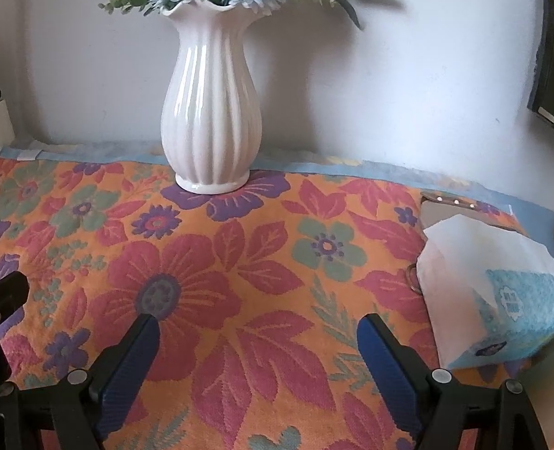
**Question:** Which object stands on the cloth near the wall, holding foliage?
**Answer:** The white ribbed vase.

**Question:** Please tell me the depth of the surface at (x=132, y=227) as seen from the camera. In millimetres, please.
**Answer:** 210

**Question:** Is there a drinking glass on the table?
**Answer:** No, there is no drinking glass visible on the table.

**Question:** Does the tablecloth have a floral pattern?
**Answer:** Yes, it does.

